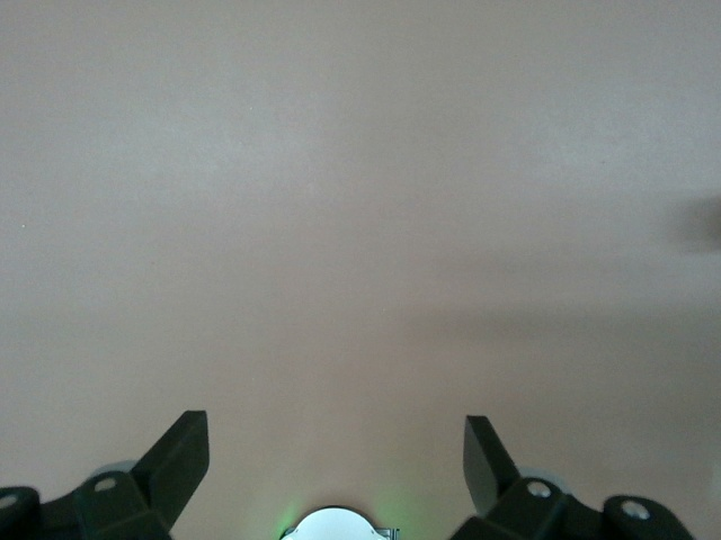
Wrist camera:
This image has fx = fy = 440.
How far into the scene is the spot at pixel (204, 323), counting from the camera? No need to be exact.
67 cm
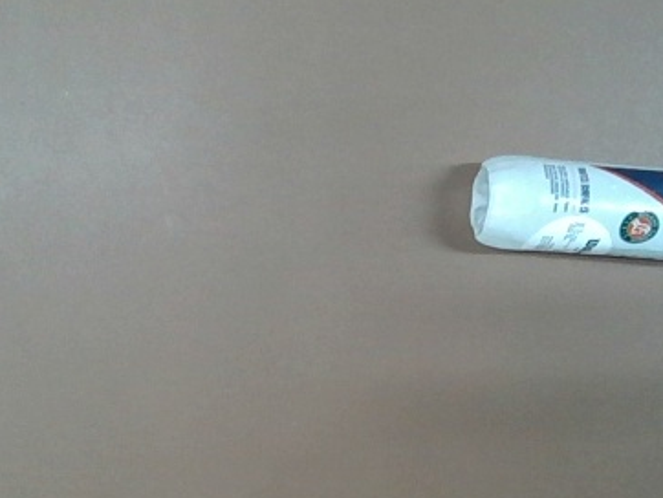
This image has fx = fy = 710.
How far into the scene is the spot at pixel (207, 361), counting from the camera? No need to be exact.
63 cm
